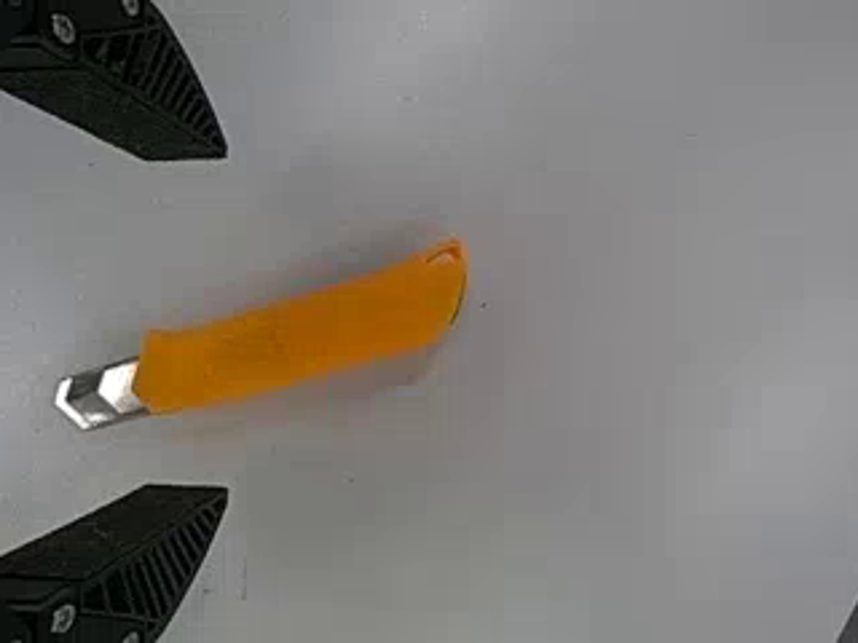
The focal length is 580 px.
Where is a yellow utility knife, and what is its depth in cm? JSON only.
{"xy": [379, 314], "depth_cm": 20.7}
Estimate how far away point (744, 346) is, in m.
0.28
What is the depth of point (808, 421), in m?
0.28
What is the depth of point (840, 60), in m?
0.34
